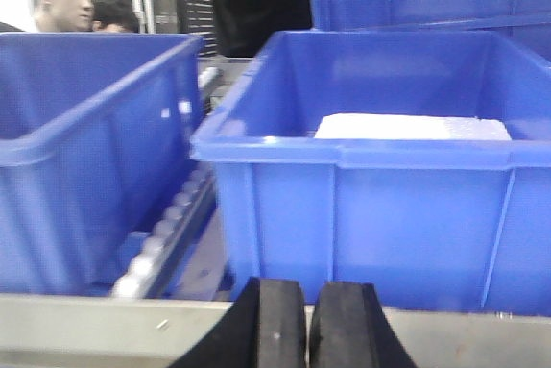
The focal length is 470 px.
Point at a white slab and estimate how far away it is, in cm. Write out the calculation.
Pixel: (414, 127)
Endpoints: (319, 125), (506, 129)
Apparent size = √((506 − 319)² + (129 − 125)²) = 187 px
Physical size ≈ 23.8 cm
Distance from the camera = focal length × physical size / apparent size = 470 × 23.8 / 187 = 59.8 cm
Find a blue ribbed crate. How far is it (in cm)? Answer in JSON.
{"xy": [403, 220], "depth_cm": 39.3}
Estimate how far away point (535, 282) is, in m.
0.42
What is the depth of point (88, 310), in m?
0.45
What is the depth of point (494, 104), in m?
0.67
